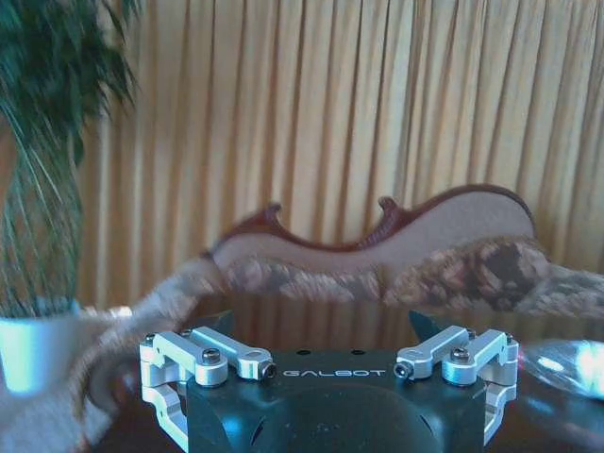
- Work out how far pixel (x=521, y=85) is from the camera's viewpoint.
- about 233 cm
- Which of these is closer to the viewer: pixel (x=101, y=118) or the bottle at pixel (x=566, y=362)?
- the bottle at pixel (x=566, y=362)
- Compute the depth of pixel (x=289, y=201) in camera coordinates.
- about 231 cm
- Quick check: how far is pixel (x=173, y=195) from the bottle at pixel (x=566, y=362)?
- about 219 cm
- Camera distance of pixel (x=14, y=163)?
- about 150 cm
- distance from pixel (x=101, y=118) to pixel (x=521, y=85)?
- about 255 cm
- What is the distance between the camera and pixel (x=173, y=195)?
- about 228 cm
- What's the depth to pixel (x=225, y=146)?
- about 225 cm
